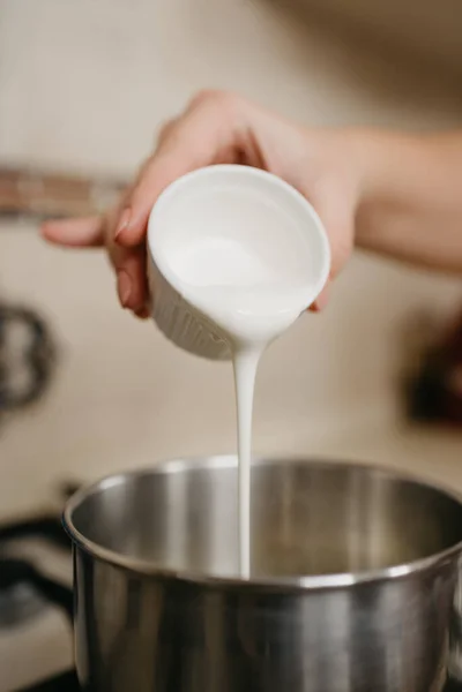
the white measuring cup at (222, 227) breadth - 8 cm.
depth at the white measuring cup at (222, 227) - 54 cm.
